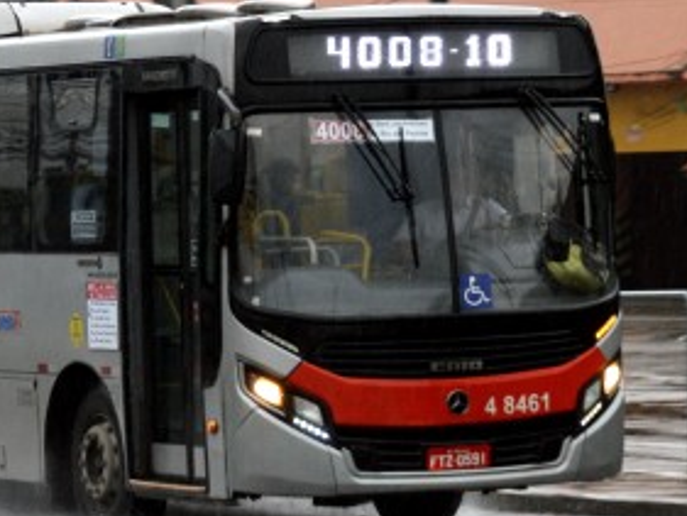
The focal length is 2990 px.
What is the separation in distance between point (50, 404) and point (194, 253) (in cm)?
197

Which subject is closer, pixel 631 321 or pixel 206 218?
pixel 206 218

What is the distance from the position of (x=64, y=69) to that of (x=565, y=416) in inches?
149

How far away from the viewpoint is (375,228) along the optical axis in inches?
645

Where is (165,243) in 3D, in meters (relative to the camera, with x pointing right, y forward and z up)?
(-1.02, 17.14, 0.08)

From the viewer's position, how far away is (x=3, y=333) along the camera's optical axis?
18713 mm

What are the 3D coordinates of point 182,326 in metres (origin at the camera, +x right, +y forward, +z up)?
(-0.92, 16.95, -0.39)

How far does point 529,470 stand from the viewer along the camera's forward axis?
16776mm

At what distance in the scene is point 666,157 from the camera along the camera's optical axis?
187 feet

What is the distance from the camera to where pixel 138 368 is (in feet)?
56.9

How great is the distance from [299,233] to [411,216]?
62 centimetres

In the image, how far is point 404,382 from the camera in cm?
1640

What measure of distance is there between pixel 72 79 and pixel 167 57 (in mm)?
1186

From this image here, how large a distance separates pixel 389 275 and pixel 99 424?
2431 millimetres

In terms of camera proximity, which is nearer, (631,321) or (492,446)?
(492,446)

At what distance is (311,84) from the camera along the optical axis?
1654 cm

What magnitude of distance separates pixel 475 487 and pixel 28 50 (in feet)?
13.7

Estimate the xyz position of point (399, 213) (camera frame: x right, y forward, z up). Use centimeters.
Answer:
(31, 1639, 24)

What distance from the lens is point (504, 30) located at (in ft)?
56.1

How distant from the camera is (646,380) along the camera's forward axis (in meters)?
21.8
